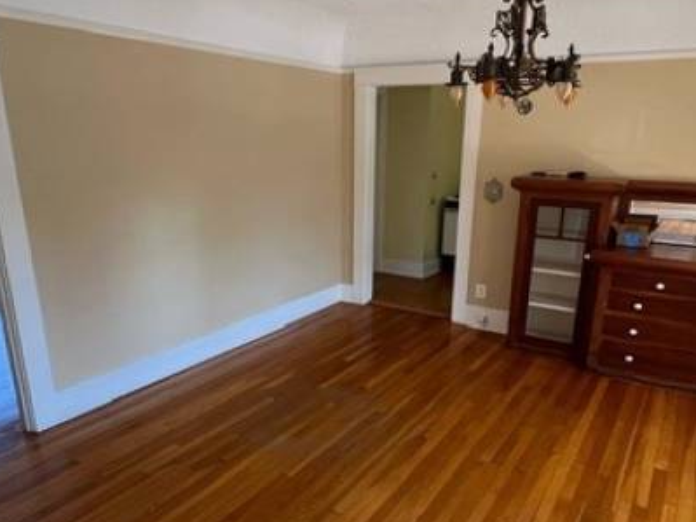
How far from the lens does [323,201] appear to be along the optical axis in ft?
14.5

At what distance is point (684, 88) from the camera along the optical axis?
3098mm

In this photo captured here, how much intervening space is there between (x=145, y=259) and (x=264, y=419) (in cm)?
123

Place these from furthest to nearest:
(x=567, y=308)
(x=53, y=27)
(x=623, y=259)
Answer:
(x=567, y=308) → (x=623, y=259) → (x=53, y=27)

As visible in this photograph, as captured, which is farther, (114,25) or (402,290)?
(402,290)

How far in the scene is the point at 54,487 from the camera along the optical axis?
7.71 feet

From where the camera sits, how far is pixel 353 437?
2.68 meters

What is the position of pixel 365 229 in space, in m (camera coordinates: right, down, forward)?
(0.18, -0.30, 4.59)

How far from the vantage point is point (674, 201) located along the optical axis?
3.18 meters

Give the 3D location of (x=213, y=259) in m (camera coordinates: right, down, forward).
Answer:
(-0.94, -0.02, 3.54)

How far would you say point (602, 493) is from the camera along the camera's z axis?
223 cm

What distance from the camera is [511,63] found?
1.92 metres

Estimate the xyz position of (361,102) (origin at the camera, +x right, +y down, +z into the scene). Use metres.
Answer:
(0.14, -1.38, 4.24)

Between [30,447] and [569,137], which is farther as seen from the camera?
[569,137]

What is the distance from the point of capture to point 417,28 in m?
3.79

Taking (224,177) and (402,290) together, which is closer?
(224,177)

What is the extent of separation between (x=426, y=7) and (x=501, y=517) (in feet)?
10.8

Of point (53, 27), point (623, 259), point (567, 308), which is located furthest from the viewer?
point (567, 308)

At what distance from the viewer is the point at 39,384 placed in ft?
8.94

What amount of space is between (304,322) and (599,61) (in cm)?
304

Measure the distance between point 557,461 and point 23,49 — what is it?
329cm

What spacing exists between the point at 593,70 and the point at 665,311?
5.60 ft

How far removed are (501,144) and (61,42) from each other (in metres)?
2.91
